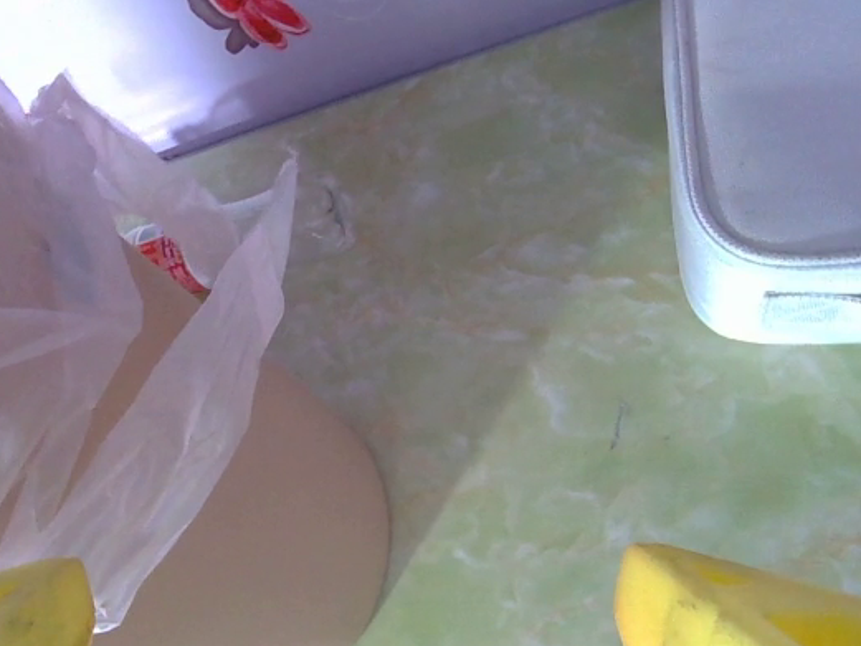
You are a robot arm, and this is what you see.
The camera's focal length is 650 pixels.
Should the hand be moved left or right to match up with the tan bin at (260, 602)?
left
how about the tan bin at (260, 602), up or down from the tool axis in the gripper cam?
down
